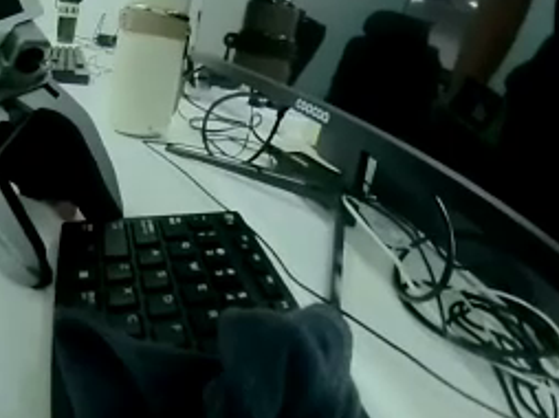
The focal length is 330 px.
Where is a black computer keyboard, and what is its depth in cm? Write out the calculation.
Pixel: (161, 276)
Edges: (57, 292), (279, 277)
Apparent span = sqrt((279 - 57)**2 + (292 - 277)**2) = 223 px
True span ~ 12.4 cm
Distance = focal length * true span / apparent span = 330 * 12.4 / 223 = 18.3 cm
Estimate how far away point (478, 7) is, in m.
0.129
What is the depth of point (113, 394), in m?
0.116
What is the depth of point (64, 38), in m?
1.090
